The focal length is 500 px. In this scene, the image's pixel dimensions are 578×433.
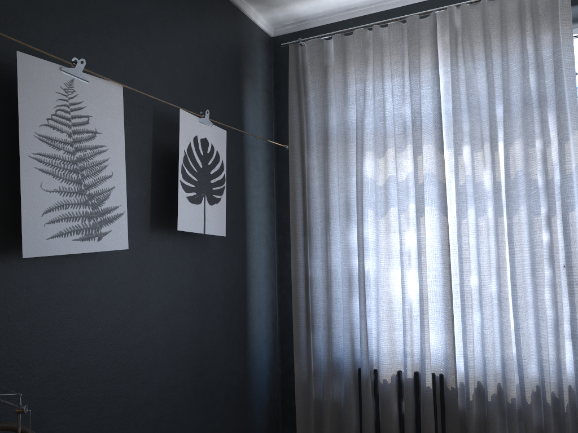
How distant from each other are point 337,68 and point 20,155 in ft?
6.64

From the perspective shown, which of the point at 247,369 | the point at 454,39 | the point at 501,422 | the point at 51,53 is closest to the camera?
the point at 51,53

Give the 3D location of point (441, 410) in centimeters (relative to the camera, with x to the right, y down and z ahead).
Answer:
(83, 101, 272)

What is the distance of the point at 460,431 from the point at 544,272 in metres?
0.95

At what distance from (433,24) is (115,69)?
1.77 meters

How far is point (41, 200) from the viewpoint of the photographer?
1.64 metres

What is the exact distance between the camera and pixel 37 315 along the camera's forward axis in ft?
5.60

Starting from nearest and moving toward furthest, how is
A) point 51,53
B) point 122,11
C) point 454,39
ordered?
1. point 51,53
2. point 122,11
3. point 454,39

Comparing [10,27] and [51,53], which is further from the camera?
[51,53]

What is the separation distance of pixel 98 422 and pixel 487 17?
271 cm

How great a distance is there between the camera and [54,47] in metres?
1.83

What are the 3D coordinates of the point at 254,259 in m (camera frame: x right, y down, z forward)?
(-0.22, 0.21, 3.10)

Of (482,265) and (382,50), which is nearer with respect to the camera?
(482,265)

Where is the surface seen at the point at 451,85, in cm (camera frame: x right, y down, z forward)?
(89, -76, 274)

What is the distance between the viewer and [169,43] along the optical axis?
2.45 meters

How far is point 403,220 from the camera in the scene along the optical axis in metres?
2.85

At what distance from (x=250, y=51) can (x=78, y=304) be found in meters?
2.02

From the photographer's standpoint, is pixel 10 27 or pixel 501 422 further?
pixel 501 422

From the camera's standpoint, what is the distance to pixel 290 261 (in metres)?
3.33

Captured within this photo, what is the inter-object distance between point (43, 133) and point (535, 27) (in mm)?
2390

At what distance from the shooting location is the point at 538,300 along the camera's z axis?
2.50 meters

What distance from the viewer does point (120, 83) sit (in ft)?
6.48

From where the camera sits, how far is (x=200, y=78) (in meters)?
2.68
